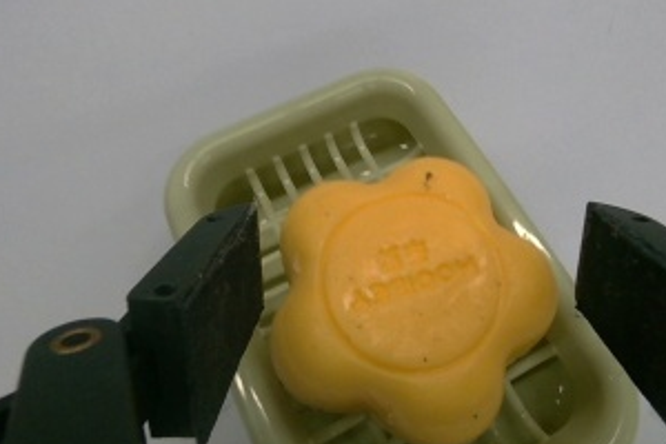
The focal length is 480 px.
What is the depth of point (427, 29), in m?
0.19
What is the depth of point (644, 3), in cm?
19.9
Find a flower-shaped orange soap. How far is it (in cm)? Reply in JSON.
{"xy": [422, 303], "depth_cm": 9.7}
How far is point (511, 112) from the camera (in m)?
0.18
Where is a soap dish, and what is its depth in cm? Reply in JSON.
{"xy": [374, 123], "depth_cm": 15.2}
